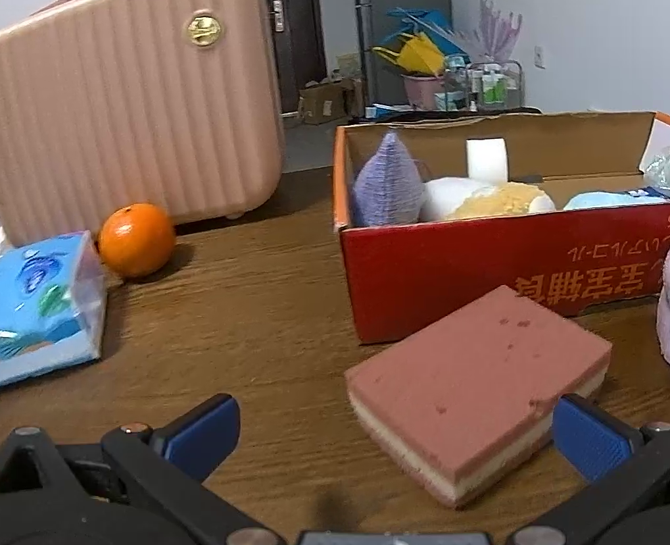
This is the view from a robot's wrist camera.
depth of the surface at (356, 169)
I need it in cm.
44.0 cm
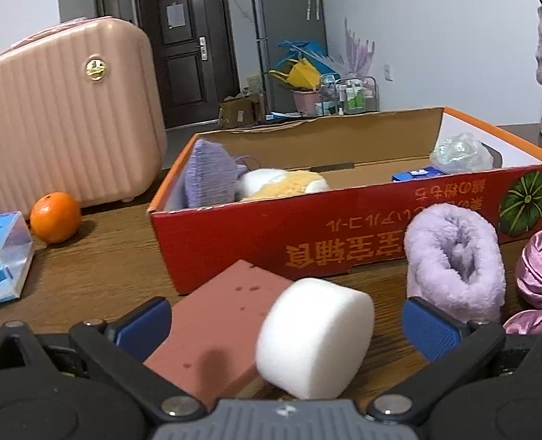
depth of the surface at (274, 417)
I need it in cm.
5.7 cm
